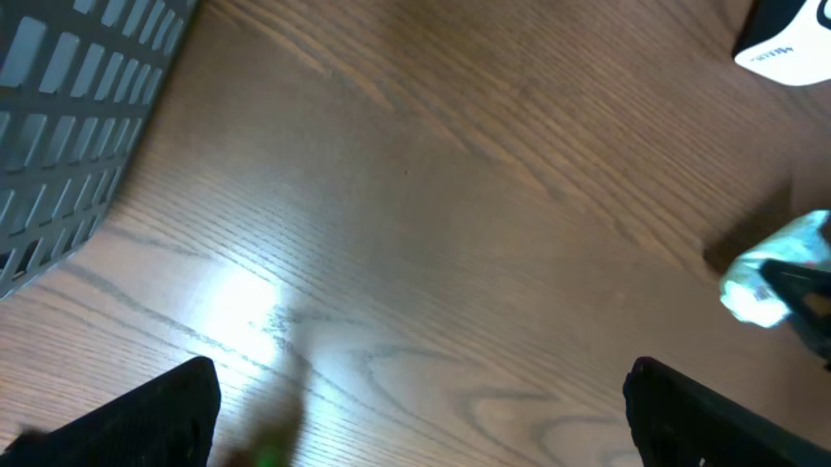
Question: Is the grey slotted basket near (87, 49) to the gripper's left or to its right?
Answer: left

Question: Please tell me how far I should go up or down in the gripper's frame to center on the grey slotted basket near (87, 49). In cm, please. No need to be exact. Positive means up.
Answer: 6

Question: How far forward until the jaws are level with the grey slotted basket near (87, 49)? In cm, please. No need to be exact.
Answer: 14

